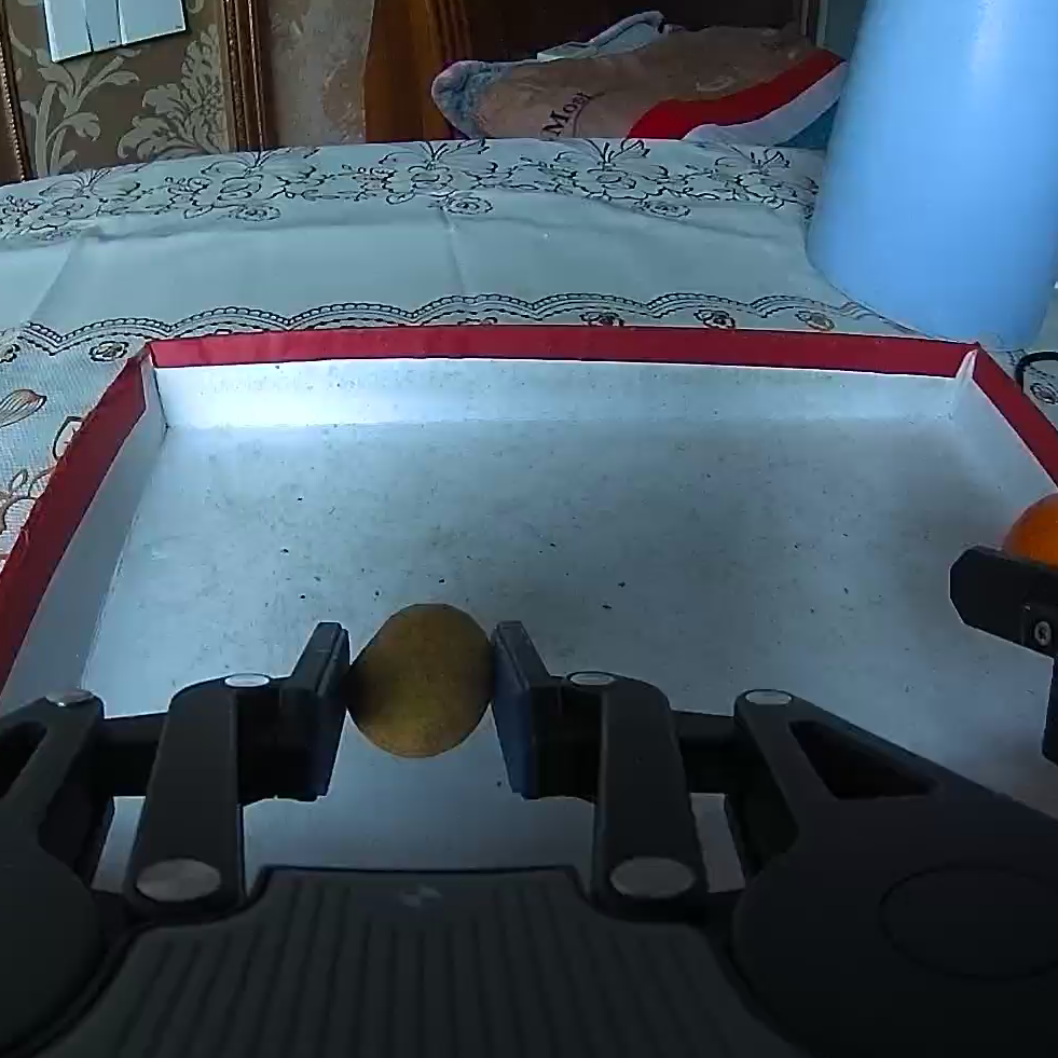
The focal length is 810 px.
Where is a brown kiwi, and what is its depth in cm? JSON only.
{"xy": [422, 682], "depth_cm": 13.3}
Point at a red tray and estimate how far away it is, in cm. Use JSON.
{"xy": [567, 344], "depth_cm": 26.6}
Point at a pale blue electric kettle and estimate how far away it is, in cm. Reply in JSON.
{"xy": [966, 110], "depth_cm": 29.2}
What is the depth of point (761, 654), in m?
0.198
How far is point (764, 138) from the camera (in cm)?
109.8
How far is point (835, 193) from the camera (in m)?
0.374
